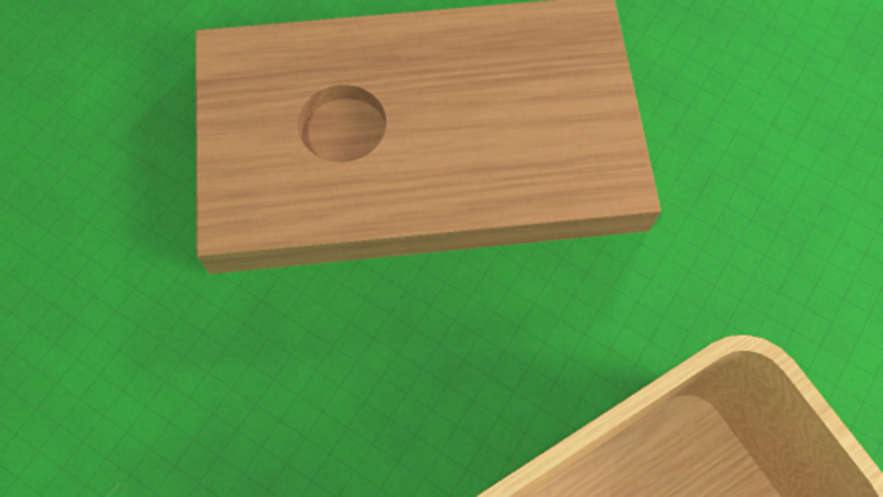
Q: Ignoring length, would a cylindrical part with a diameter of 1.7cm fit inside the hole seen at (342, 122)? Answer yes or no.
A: yes
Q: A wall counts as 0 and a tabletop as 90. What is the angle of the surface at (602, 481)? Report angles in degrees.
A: 90
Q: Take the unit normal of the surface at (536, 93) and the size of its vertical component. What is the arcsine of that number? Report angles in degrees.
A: 90
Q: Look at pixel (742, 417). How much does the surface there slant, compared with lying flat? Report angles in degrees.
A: 90
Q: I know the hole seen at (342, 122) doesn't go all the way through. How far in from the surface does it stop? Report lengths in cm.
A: 1.0
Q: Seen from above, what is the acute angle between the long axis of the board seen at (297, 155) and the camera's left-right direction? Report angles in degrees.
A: 6
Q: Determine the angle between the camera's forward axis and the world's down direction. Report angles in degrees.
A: 22
